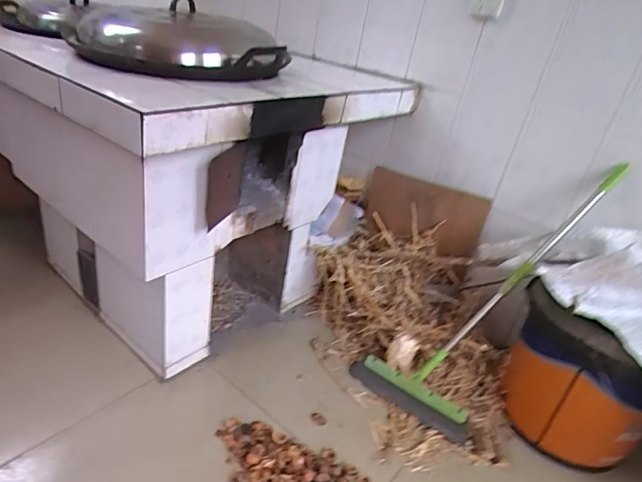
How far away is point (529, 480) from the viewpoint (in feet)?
3.831

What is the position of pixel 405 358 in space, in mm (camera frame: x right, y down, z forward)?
(237, 337, 1335)

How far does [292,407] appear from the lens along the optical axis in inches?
47.75

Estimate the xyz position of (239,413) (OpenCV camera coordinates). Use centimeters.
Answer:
(-21.0, 44.3, 115.8)

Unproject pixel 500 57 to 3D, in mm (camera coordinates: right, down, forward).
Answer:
(541, -556, 1444)

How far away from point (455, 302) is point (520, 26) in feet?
2.809

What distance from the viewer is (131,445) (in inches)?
40.84

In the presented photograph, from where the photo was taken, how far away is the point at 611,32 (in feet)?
4.308

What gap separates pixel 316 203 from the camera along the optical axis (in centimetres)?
158.5

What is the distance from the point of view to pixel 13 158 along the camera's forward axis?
126.9cm

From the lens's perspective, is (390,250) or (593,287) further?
(390,250)

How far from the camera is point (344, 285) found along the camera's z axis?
1.445m

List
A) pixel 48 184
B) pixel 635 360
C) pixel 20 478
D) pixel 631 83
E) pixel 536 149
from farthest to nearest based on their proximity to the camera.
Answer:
pixel 536 149
pixel 631 83
pixel 48 184
pixel 635 360
pixel 20 478

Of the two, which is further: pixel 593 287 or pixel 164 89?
pixel 593 287

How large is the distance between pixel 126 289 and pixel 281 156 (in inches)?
21.83

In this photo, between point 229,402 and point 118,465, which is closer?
point 118,465

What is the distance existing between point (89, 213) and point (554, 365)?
1.199m

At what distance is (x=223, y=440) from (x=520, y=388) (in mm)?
794

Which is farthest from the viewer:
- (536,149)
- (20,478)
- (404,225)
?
(404,225)

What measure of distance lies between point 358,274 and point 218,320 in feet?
1.574

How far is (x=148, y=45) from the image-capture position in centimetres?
112.7

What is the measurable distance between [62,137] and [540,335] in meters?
1.248

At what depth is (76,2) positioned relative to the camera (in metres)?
1.416
